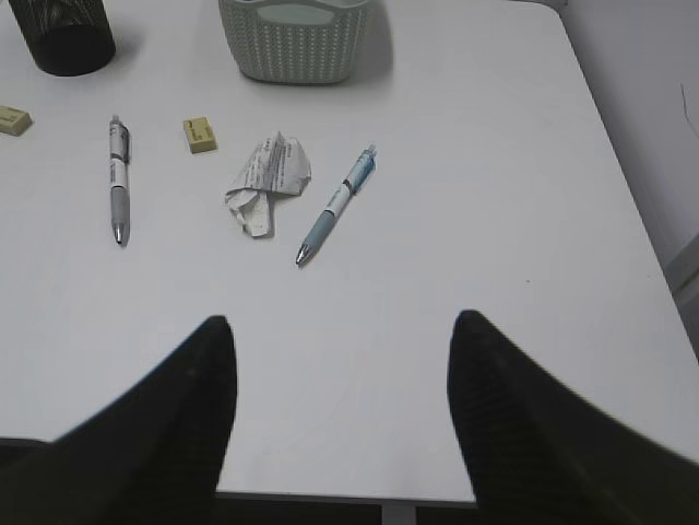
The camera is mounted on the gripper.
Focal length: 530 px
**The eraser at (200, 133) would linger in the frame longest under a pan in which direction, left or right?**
left

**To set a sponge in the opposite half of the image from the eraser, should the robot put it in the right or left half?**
right

